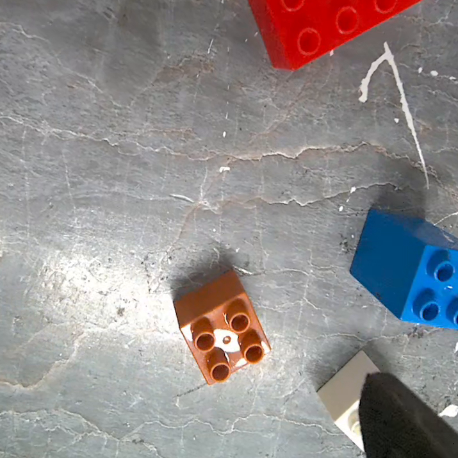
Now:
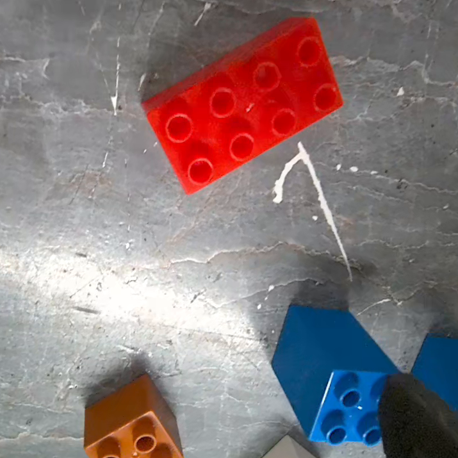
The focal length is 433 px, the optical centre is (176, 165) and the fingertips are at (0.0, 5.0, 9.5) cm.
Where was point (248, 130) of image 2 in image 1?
[354, 5]
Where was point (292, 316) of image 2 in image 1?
[371, 220]
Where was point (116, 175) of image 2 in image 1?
[218, 62]
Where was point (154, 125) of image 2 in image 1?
[260, 9]
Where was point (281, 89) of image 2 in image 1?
out of view
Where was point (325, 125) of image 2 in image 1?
[411, 24]
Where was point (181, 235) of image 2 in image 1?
[273, 128]
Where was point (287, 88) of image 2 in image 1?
out of view
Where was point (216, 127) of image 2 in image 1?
out of view
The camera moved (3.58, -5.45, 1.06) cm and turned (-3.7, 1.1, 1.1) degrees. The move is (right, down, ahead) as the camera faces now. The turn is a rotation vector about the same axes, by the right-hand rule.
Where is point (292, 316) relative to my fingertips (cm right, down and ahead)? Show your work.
Same point in image 1: (371, 220)
Lens distortion: small
Without the rotation = (371, 220) rotated by (3.7, -1.1, -1.1) degrees = (361, 188)
Disparity in y = 188 - 316 = -128 px
Pixels from centre = 188 - 165 = 23 px
Depth = (focal length * move down - pixels from centre * move ahead) / disparity = (433 * (-5.45) - 23 * 1.06) / (-128) = (-2359.85 - 24.38) / (-128) = -2384.23 / (-128) = 18.6 cm
Right of the camera: about 5.0 cm
Down from the camera: about 6.1 cm
From the fingertips = (right, down, depth) - fingertips = (5.0, 6.1, 18.6) - (0.0, 5.0, 9.5) = (5.0, 1.1, 9.1) cm
Between the fingers? no
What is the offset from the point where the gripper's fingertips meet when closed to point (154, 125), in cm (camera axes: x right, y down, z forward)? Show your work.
Same point in image 1: (260, 9)
Lens distortion: small
Without the rotation = (260, 9) rotated by (3.7, -1.1, -1.1) degrees = (250, -24)
Disparity in y = -24 - 125 = -149 px
Pixels from centre = -24 - 165 = -189 px
Depth = (focal length * move down - pixels from centre * move ahead) / disparity = (433 * (-5.45) - (-189) * 1.06) / (-149) = (-2359.85 - (-200.34)) / (-149) = -2159.51 / (-149) = 14.5 cm
Right of the camera = (x - centre x) * depth / focal length = (154 - 176) * 14.5 / 433 = -0.7 cm
Down from the camera = (y - centre y) * depth / focal length = (125 - 165) * 14.5 / 433 = -1.3 cm
From the fingertips = (right, down, depth) - fingertips = (-0.7, -1.3, 14.5) - (0.0, 5.0, 9.5) = (-0.7, -6.3, 5.0) cm
Between the fingers? no
